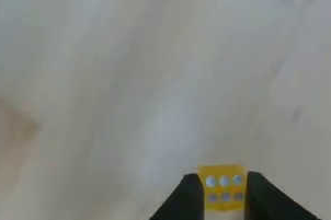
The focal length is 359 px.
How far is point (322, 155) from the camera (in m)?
0.14
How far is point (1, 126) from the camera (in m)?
0.15
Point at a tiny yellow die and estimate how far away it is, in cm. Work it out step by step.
Location: (223, 190)
Edges: (221, 164), (221, 210)
Apparent size = 210 − 164 = 46 px
Physical size ≈ 1.4 cm
Distance from the camera = focal length × physical size / apparent size = 359 × 1.4 / 46 = 10.9 cm
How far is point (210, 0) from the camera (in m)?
0.15
